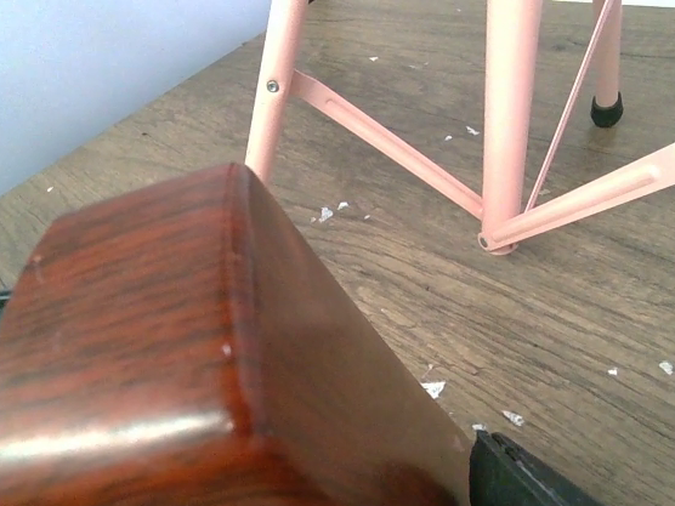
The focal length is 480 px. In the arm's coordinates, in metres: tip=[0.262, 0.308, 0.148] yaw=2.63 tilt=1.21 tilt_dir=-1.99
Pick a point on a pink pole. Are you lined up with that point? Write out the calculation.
Pink pole: pixel (512, 21)
Going straight down, the gripper lands at: (320, 462)
Offset right in the picture ~ 0.078 m
Offset up in the picture ~ 0.149 m
Picture right, in the arm's axes = (cos(yaw), sin(yaw)) = (cos(2.63), sin(2.63)) = (-0.872, 0.490)
Picture up, in the arm's axes = (-sin(yaw), cos(yaw)) = (-0.490, -0.872)
Move = offset right * picture right + offset up * picture up = 0.078 * (-0.872, 0.490) + 0.149 * (-0.490, -0.872) = (-0.141, -0.092) m
Goal = tip + move = (0.262, 0.308) + (-0.141, -0.092) = (0.121, 0.216) m
Length of the move = sqrt((-0.141)**2 + (-0.092)**2) = 0.168 m
Lined up (within 0.02 m)? 0.168 >= 0.02, so no
